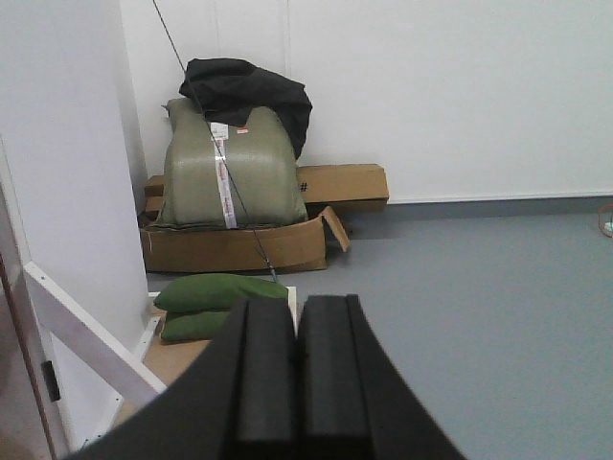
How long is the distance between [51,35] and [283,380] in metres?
1.222

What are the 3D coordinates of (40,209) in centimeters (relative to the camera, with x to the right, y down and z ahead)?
(-54.7, -0.1, 102.3)

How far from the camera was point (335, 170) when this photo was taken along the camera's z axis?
236.9cm

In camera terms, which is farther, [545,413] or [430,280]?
[430,280]

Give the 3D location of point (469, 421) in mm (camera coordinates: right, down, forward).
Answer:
(465, 569, 1289)

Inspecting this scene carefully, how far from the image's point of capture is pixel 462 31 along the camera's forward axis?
2.305 meters

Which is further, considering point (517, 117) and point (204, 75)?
point (517, 117)

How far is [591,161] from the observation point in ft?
8.408

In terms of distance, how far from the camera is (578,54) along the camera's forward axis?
2359mm

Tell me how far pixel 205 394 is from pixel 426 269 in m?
2.111

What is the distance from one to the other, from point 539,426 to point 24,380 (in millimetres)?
1246

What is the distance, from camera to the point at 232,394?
84 mm

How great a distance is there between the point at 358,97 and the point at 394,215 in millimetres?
678

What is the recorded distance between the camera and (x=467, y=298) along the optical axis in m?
1.868

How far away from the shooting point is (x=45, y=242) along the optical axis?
1043 mm

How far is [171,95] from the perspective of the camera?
7.892 feet

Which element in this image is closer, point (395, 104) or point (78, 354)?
point (78, 354)

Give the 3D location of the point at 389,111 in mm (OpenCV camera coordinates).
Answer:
(475, -502, 2434)

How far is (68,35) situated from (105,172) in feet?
1.248

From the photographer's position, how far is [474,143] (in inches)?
98.53

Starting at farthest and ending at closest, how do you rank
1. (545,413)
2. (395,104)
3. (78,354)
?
(395,104), (545,413), (78,354)

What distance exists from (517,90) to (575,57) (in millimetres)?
305

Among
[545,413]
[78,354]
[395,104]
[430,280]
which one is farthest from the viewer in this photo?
[395,104]
